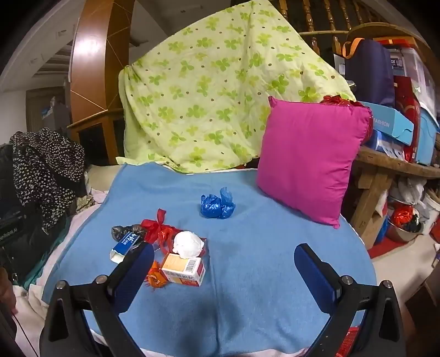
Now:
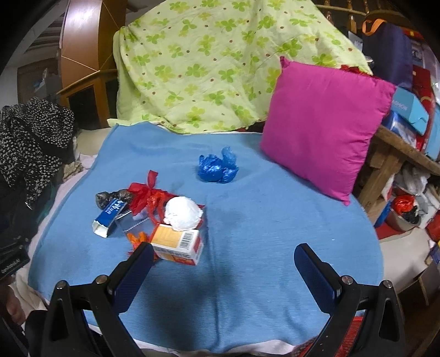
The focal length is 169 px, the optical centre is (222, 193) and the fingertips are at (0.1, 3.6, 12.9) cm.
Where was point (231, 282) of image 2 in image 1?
[228, 299]
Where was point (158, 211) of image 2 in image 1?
[167, 243]
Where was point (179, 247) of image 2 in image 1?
[185, 271]
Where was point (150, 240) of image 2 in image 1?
[161, 266]
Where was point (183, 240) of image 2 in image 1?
[188, 265]
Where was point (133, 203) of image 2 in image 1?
[147, 237]
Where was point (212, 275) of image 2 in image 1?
[213, 294]
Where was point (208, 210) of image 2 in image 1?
[209, 242]
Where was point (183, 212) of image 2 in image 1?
[188, 244]
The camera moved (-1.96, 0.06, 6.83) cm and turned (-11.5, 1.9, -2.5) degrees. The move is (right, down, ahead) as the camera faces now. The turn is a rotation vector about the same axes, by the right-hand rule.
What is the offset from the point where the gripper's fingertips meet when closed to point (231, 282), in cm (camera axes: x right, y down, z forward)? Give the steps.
Match in image 1: (228, 299)
Lens distortion: too large to triangulate
Depth by eye ~ 25.4 cm
Right of the camera ~ 1.4 cm
Down from the camera ~ 14.9 cm
Offset = (right, down, depth) - fingertips = (1.4, 14.9, 25.4) - (0.1, 3.6, 12.9) = (1.3, 11.3, 12.5) cm
If I closed now, would that point be between the fingertips? no
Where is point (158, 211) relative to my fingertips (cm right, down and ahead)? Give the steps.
Match in image 1: (167, 243)
Lens distortion: small
Corrected for the turn = (167, 243) rotated by (11.5, -1.9, 2.5) degrees = (161, 206)
Disparity in y = 206 - 211 = -5 px, too small to triangulate
Depth by eye ~ 30.9 cm
Right of the camera ~ -12.4 cm
Down from the camera ~ 3.5 cm
Offset = (right, down, depth) - fingertips = (-12.4, 3.5, 30.9) - (0.1, 3.6, 12.9) = (-12.5, -0.1, 18.0) cm
If I closed now, would that point be between the fingertips? no
